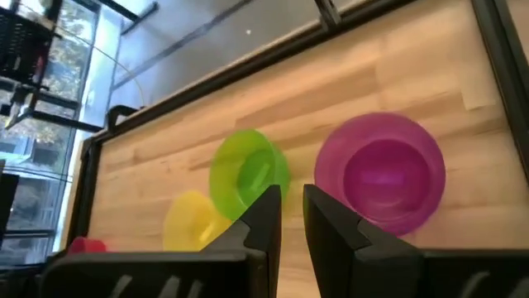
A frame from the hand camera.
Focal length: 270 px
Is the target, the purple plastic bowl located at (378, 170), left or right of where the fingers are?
Hmm, right.
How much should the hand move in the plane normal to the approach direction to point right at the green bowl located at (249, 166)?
To line the gripper up with the green bowl located at (249, 166) in its own frame, it should move 4.2cm to the left and 11.4cm down.
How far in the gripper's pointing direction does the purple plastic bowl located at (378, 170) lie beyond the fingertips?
The purple plastic bowl located at (378, 170): 17.7cm.
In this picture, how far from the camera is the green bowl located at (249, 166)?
Close to 41.3cm.
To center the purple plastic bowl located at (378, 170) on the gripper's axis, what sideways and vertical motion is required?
The gripper should go 11.2cm to the right and 7.2cm down.
